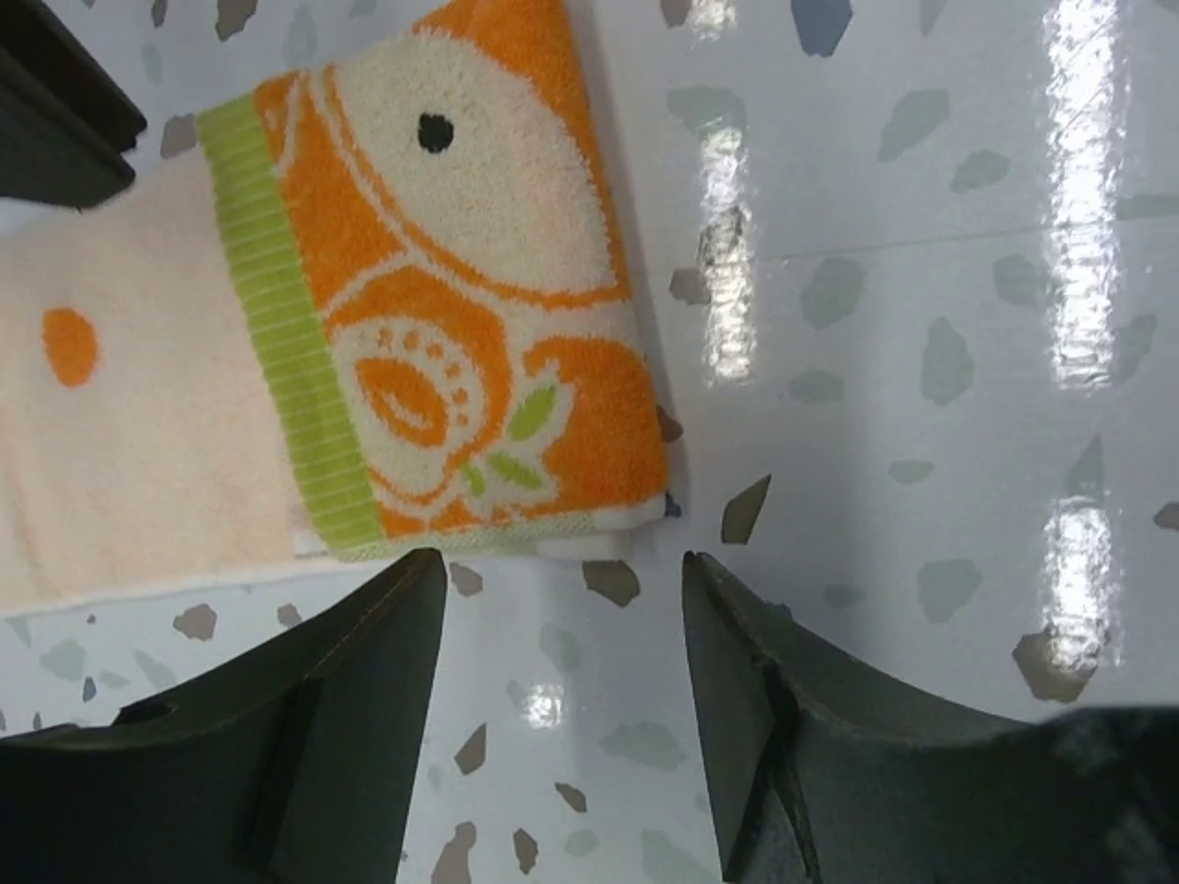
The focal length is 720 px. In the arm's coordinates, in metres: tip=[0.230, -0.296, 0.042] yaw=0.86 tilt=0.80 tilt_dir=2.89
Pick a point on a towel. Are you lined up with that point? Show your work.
Towel: pixel (345, 336)
Spot straight below the gripper: (591, 548)
Error right in the picture ~ -0.061 m
Error up in the picture ~ 0.048 m
Picture right, in the arm's axes = (cos(yaw), sin(yaw)) = (cos(0.86), sin(0.86)) = (0.652, 0.758)
Picture up, in the arm's axes = (-sin(yaw), cos(yaw)) = (-0.758, 0.652)
Move = error right * picture right + error up * picture up = -0.061 * (0.652, 0.758) + 0.048 * (-0.758, 0.652) = (-0.076, -0.015) m
Target = tip + move = (0.230, -0.296) + (-0.076, -0.015) = (0.154, -0.311) m
Distance to move = sqrt((-0.076)**2 + (-0.015)**2) = 0.077 m
Lined up (within 0.02 m)? 0.077 >= 0.02, so no
